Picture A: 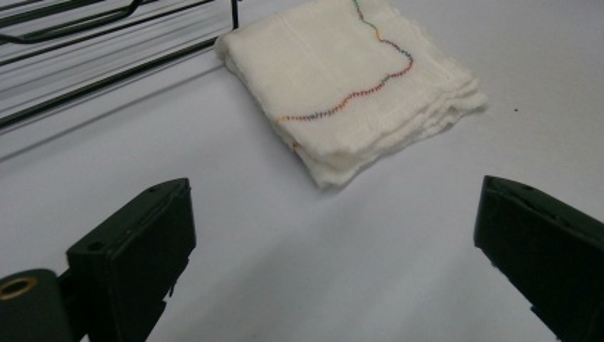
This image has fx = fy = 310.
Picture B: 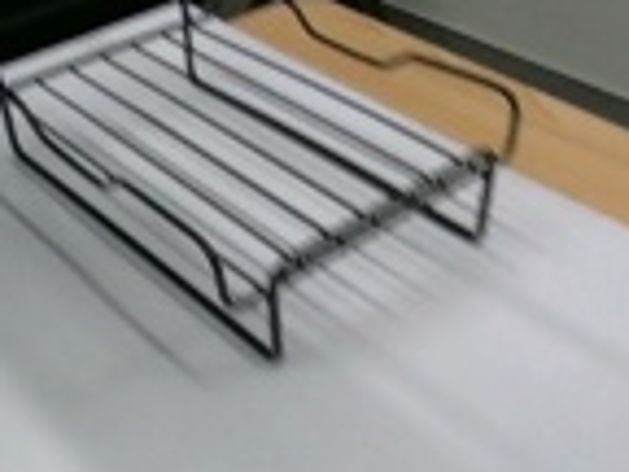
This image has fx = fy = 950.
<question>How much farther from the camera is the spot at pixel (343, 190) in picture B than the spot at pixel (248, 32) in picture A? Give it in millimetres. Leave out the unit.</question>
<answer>218</answer>
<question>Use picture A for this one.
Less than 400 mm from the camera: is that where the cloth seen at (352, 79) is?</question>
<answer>yes</answer>
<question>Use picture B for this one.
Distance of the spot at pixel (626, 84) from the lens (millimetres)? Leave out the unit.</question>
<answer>1599</answer>
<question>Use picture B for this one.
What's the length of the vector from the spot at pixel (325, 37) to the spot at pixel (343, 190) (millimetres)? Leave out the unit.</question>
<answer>189</answer>
